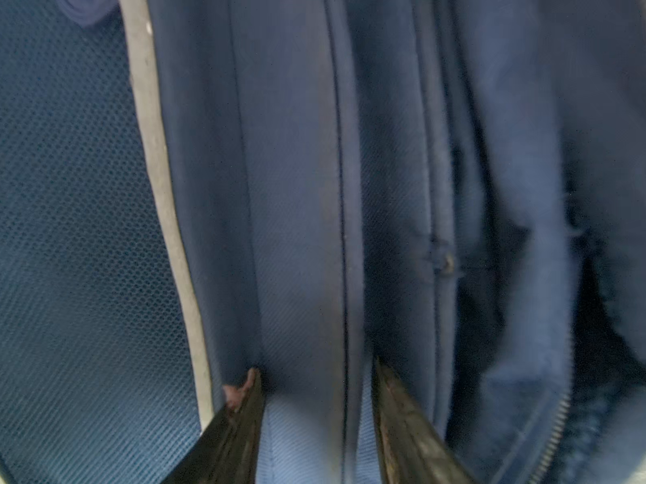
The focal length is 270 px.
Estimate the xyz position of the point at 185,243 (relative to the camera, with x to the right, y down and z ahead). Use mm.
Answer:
(-38, 0, 74)

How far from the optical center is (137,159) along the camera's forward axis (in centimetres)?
7.9

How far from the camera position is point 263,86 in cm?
7.0

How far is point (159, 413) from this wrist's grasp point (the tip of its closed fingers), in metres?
0.061

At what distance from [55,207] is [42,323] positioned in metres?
0.044

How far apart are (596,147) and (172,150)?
0.342 feet

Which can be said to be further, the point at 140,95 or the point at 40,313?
the point at 40,313

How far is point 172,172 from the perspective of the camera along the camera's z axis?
7.0 cm

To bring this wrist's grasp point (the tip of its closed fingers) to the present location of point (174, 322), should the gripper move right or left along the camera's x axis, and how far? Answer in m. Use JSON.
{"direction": "left", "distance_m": 0.049}

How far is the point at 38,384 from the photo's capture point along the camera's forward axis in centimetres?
10.4

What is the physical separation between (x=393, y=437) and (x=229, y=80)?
99 millimetres

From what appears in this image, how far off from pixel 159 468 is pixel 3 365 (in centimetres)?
7.0

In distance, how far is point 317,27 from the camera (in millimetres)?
63

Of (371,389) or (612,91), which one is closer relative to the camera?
(612,91)

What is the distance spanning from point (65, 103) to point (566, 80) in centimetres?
13.4

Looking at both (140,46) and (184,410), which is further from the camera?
(184,410)

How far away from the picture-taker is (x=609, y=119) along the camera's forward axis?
0.064m

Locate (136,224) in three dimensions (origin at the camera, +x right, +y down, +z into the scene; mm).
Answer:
(-59, -5, 85)

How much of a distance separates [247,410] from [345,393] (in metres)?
0.029

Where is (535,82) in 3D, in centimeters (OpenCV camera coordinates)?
(5.0, -3.5, 6.3)

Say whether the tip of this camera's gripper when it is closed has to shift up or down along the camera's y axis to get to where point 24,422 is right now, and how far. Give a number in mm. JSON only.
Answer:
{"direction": "down", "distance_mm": 20}

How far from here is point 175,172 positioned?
7.0cm

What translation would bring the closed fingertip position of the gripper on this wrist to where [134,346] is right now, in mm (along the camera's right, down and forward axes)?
(-66, -12, 2)

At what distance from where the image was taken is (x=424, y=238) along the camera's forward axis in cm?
7.8

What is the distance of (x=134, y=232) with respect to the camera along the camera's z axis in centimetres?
8.6
